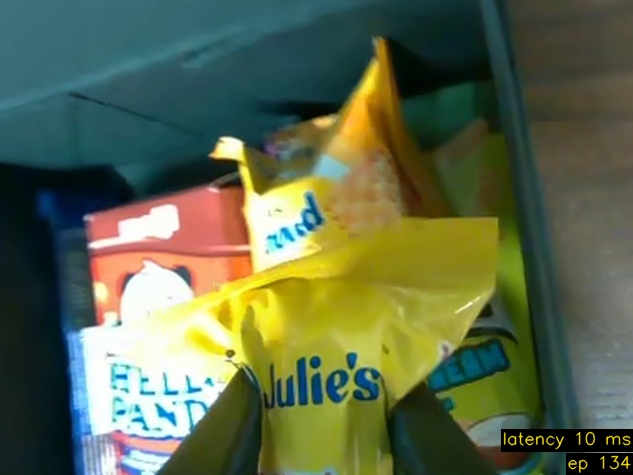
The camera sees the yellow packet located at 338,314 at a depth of 0.088 m.
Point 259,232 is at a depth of 0.150 m.
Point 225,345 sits 0.106 m from the camera.
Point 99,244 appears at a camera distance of 0.192 m.
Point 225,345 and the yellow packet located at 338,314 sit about 0.029 m from each other.
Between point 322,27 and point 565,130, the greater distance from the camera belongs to point 565,130.
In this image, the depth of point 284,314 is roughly 0.093 m.
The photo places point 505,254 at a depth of 0.151 m.
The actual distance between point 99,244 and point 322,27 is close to 0.114 m.
